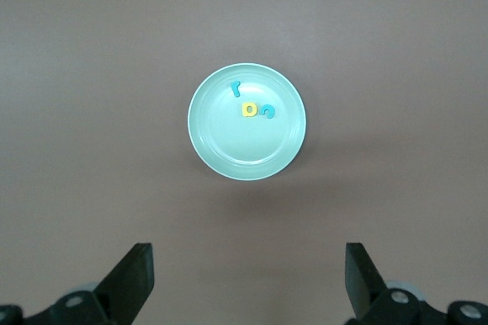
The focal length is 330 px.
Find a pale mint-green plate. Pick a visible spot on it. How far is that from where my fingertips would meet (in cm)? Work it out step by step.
Where the fingertips would meet: at (250, 249), depth ≈ 16.4 cm
Pale mint-green plate: at (246, 148), depth ≈ 56.9 cm
Ahead = object depth - fingertip depth = 56.9 - 16.4 = 40.5 cm
Right of the fingertips ≈ -3.2 cm
Down from the fingertips ≈ -2.4 cm
Total distance = √(ahead² + right² + down²) = √(40.5² + (-3.2)² + (-2.4)²) = 40.7 cm
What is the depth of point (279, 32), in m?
0.551
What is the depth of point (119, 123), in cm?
57.7
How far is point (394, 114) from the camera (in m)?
0.562
